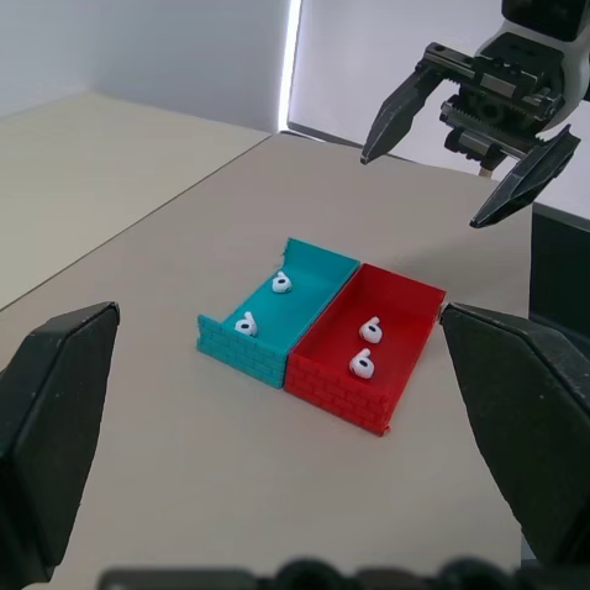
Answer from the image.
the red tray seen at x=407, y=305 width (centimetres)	8
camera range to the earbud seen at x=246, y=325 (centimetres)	36
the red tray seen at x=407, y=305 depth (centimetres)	39
